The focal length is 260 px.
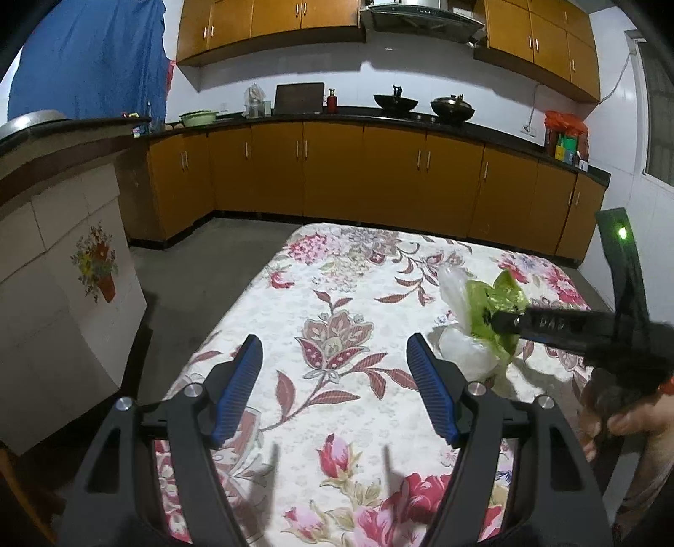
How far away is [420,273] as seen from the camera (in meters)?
0.356

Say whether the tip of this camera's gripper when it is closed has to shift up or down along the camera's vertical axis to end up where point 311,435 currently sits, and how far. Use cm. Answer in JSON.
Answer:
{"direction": "down", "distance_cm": 8.2}

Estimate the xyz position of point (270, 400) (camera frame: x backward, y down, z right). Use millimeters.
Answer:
(-185, 101, -52)

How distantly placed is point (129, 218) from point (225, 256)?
0.874 m

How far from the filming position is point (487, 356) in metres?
0.185

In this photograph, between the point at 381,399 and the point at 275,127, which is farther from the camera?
the point at 275,127

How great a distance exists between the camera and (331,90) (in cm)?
167.0

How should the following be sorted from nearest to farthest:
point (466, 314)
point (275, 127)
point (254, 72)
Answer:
point (466, 314) → point (275, 127) → point (254, 72)

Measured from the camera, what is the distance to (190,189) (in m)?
1.533

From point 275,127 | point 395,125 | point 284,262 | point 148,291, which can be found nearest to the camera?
point 284,262

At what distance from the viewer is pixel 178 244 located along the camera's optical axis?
152.1 centimetres

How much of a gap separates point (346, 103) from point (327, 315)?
2035mm

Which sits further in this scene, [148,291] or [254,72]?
[254,72]

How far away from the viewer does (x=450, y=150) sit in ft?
4.328

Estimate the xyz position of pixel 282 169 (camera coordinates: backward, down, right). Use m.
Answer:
(-1.594, -0.701, -0.356)

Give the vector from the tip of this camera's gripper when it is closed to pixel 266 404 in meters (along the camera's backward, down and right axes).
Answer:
(-0.051, 0.068, -0.055)

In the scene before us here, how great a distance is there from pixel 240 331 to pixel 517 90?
8.177ft

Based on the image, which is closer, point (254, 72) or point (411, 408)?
point (411, 408)

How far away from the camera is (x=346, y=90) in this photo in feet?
5.522

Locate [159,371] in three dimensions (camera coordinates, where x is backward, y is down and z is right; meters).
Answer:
(-0.717, 0.343, -0.628)

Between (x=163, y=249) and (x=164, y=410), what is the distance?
179.7cm

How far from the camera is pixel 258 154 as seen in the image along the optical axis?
1.568 m

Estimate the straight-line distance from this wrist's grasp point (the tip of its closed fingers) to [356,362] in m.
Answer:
0.105

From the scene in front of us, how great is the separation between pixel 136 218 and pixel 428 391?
76.50 inches

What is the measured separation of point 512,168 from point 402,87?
41.12 inches

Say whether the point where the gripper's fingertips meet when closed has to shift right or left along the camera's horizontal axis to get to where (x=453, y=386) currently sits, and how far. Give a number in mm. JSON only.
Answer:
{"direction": "right", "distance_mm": 41}

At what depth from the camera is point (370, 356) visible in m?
0.230
